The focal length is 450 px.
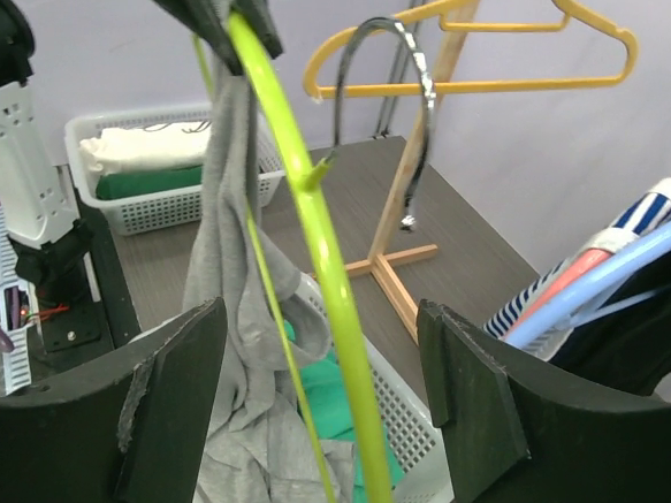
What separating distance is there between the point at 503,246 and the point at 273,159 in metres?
0.49

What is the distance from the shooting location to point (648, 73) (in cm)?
63.5

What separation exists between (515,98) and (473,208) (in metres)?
0.24

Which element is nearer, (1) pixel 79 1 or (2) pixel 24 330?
(2) pixel 24 330

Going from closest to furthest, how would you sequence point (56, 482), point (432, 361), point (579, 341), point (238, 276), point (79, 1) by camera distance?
point (56, 482) → point (432, 361) → point (238, 276) → point (579, 341) → point (79, 1)

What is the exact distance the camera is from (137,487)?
82 millimetres

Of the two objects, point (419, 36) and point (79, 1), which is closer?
point (79, 1)

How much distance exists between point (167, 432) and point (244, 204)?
0.543ft

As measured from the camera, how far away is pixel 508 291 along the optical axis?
0.83 meters

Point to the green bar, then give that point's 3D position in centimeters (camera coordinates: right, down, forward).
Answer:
(307, 200), at (-1.0, -1.9, 16.8)

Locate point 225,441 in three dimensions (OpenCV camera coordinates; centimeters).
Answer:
(-11.3, 19.5, 45.6)

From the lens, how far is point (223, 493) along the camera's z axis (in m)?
0.44

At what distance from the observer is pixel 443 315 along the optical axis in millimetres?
127

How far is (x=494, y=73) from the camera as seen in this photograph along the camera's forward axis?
33.56 inches

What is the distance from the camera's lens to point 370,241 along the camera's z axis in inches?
33.67

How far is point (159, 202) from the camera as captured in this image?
705mm

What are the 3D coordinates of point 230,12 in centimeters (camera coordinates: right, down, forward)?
(-4.7, -10.7, 20.1)

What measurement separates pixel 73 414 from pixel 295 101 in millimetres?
1008
